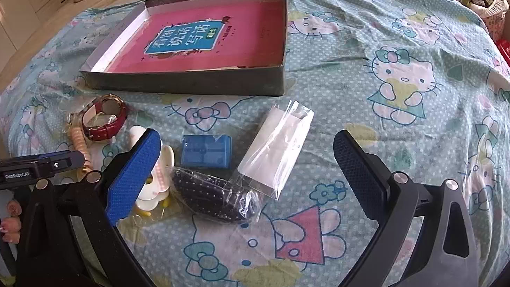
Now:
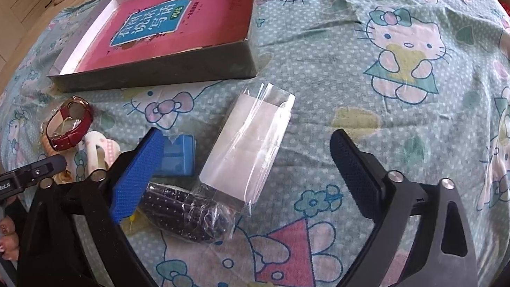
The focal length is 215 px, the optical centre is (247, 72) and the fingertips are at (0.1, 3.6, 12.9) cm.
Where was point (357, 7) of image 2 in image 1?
[366, 46]
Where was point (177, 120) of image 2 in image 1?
[215, 124]
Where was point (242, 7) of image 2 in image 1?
[270, 36]
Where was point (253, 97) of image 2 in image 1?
[282, 110]
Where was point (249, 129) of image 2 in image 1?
[280, 133]
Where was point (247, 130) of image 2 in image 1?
[278, 134]
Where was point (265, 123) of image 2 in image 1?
[291, 130]
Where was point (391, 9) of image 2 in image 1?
[394, 49]
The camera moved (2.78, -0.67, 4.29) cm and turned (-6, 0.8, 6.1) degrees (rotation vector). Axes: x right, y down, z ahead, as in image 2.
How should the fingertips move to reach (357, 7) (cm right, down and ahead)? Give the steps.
In image 1: (366, 46)
Lens distortion: too large to triangulate
Depth by eye ~ 19.4 cm
Right of the camera ~ 11.4 cm
Down from the camera ~ -6.7 cm
Offset = (right, down, depth) - fingertips = (11.4, -6.7, 19.4) - (0.1, 3.6, 12.9) = (11.3, -10.3, 6.5) cm
Would the fingertips close on that exact spot? no
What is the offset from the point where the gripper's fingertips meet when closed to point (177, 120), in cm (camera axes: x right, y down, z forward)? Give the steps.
In image 1: (215, 124)
Lens distortion: too large to triangulate
Depth by eye ~ 16.7 cm
Right of the camera ~ -5.7 cm
Down from the camera ~ 3.9 cm
Offset = (right, down, depth) - fingertips = (-5.7, 3.9, 16.7) - (0.1, 3.6, 12.9) = (-5.8, 0.3, 3.8) cm
Would the fingertips close on that exact spot? no
